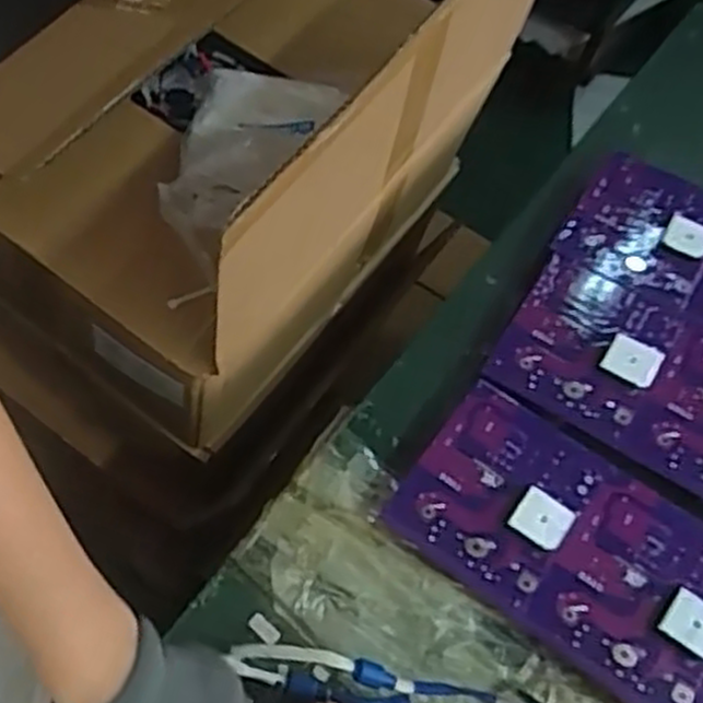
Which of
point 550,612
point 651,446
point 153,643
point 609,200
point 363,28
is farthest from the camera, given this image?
point 363,28

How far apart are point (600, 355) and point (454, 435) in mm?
126

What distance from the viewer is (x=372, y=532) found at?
58.1cm

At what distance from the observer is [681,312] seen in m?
0.674

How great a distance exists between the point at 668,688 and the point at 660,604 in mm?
47

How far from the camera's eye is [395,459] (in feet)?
2.014

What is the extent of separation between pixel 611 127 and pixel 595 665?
47.2 centimetres

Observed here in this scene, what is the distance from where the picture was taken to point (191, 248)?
0.580 metres

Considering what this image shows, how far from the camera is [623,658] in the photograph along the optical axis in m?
0.552

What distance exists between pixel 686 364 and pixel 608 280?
8.0cm

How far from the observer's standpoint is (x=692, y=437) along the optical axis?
2.073 ft

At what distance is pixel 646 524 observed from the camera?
1.936ft

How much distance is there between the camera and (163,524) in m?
0.861

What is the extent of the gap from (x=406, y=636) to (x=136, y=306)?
28.9 cm

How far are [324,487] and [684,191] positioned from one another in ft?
1.265

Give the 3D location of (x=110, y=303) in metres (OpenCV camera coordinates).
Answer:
(-0.179, -0.036, 0.596)

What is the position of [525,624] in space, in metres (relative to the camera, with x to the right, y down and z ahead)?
(0.100, 0.167, 0.558)

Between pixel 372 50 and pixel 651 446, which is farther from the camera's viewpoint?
pixel 372 50

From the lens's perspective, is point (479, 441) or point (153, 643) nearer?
point (153, 643)

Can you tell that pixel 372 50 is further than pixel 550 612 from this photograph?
Yes

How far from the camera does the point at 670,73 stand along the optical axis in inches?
33.82

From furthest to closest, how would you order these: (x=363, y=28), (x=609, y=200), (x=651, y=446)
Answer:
(x=363, y=28), (x=609, y=200), (x=651, y=446)

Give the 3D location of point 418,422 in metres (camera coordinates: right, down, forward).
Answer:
(0.042, 0.050, 0.631)
